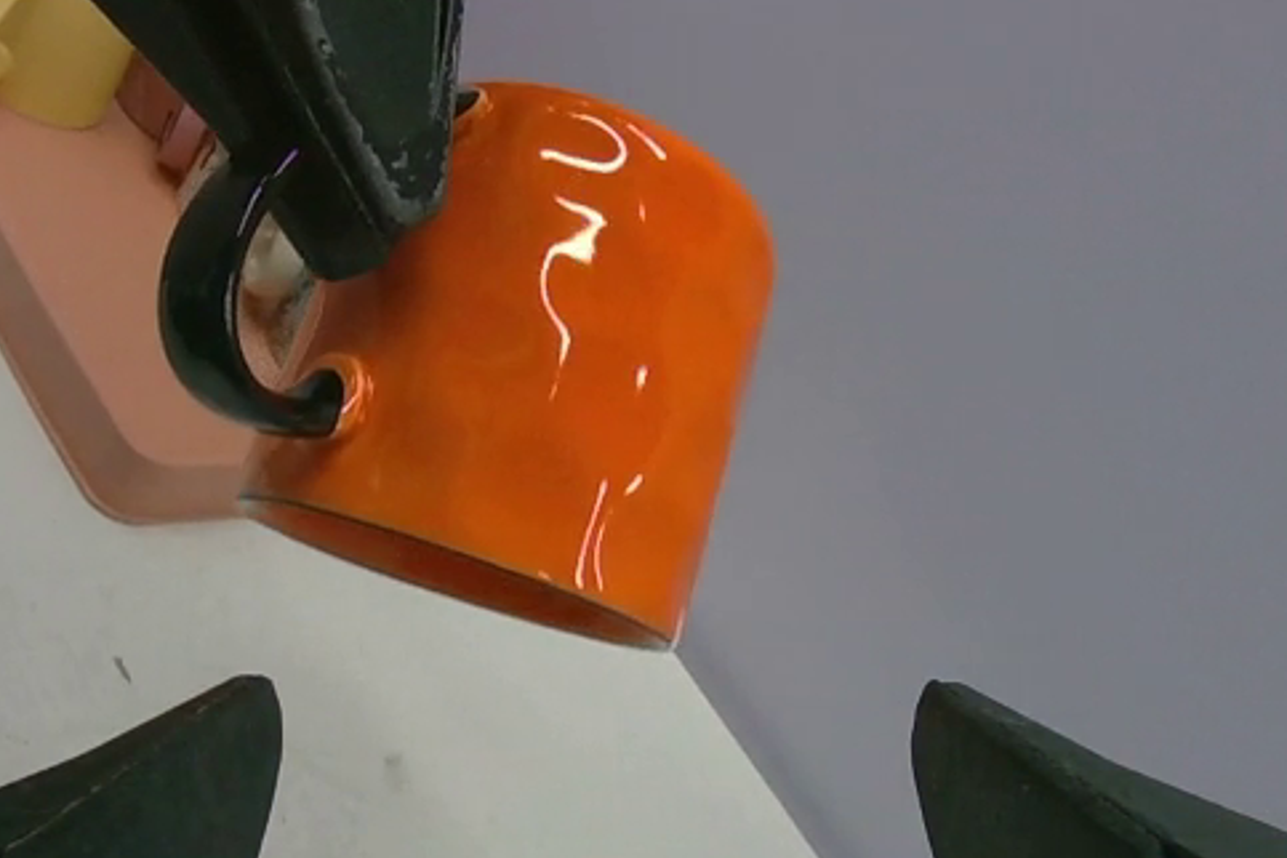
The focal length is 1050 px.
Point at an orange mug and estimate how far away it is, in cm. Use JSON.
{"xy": [531, 379], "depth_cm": 16.3}
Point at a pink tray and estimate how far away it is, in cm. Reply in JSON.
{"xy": [51, 217], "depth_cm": 53.1}
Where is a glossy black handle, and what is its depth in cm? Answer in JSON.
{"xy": [217, 225], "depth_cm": 14.9}
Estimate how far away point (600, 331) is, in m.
0.166
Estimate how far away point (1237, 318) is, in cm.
51.5
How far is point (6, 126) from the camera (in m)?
0.547
